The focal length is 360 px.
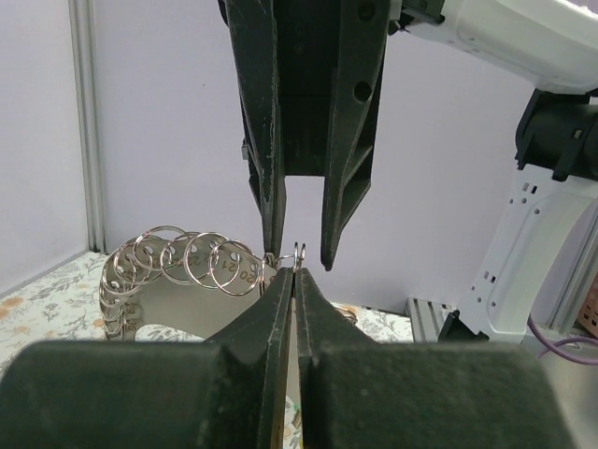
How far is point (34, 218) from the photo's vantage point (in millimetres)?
697

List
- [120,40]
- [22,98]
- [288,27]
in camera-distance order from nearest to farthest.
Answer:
[288,27]
[22,98]
[120,40]

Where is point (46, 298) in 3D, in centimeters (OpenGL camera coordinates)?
(-44.6, -12.2, -62.9)

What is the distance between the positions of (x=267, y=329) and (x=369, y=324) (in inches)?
24.66

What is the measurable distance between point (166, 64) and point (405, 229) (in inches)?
23.06

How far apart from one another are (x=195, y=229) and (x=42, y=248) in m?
0.304

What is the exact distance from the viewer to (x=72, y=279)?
27.44 inches

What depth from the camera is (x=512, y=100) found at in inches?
25.10

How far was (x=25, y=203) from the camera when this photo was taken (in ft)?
2.208

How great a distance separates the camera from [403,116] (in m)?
0.676

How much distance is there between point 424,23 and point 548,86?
159mm

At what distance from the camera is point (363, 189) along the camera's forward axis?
21.2cm

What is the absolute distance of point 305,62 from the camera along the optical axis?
7.08 inches

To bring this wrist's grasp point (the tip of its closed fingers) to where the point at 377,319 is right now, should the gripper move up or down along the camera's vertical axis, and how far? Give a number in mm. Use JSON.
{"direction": "down", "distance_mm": 154}

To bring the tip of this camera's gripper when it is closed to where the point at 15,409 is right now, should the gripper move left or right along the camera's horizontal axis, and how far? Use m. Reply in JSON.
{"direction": "left", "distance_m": 0.021}

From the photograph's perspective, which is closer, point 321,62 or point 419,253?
point 321,62

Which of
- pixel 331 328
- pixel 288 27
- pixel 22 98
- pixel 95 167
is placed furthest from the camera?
pixel 95 167

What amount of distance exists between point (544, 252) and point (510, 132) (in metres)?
0.369

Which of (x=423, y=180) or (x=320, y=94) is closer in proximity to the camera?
(x=320, y=94)

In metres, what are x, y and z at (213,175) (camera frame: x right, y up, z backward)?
(-0.188, 0.115, -0.778)

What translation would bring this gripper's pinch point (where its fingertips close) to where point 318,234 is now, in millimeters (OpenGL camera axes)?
(40, 8, -631)

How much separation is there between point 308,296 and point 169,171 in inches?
29.74

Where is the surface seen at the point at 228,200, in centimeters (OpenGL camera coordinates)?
(-15.8, 6.2, -79.0)

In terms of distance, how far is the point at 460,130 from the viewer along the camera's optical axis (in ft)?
2.190

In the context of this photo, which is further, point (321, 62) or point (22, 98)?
point (22, 98)

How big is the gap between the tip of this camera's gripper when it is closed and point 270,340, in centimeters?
7.2

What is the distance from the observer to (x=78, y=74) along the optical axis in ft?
2.416
